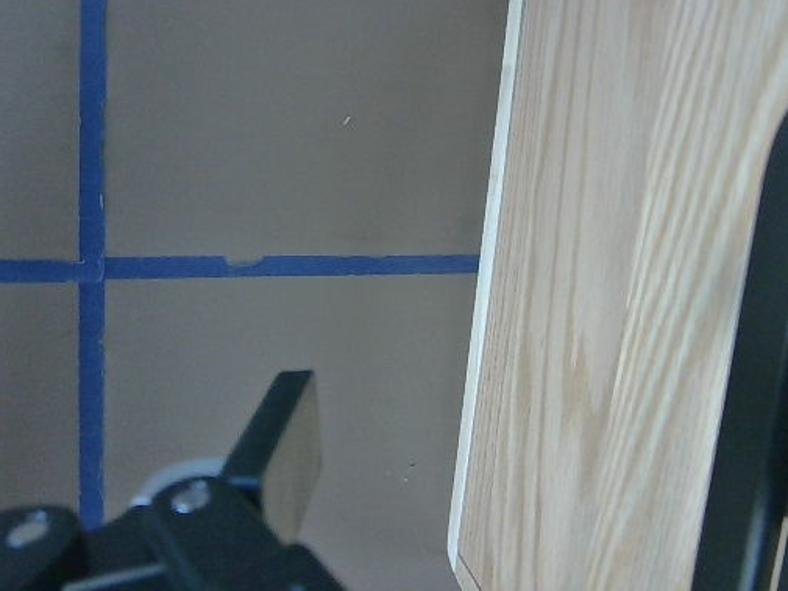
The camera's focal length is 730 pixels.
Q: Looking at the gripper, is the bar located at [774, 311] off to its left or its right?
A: Right.
